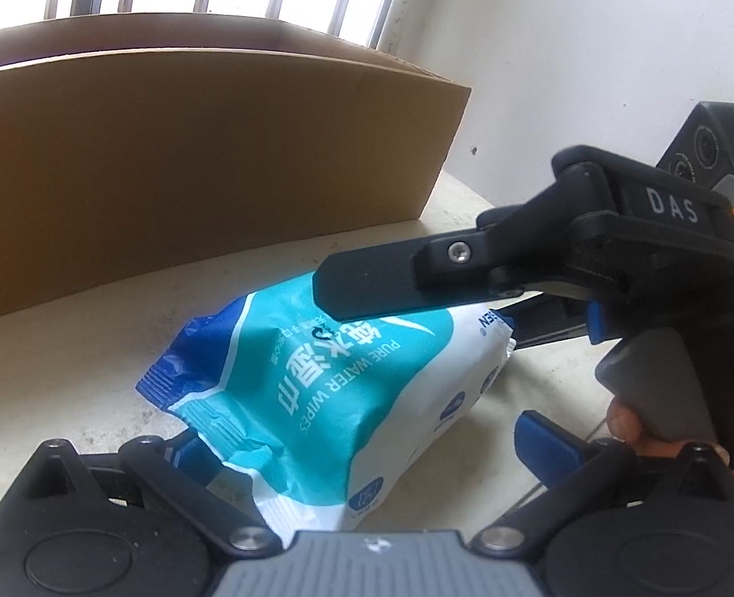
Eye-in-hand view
Between the spot at pixel (656, 209) and the spot at pixel (671, 60), the one closer to the camera is the spot at pixel (656, 209).
In this photo, of the spot at pixel (351, 9) and the spot at pixel (684, 53), the more distant one is the spot at pixel (351, 9).
The depth of the spot at pixel (115, 186) minus the depth of the spot at pixel (657, 206) comes out to 97 mm.
Between the spot at pixel (351, 9) and the spot at pixel (523, 130), the distance is 433 mm.
The spot at pixel (523, 130) lies at roughly 771 mm from the camera.
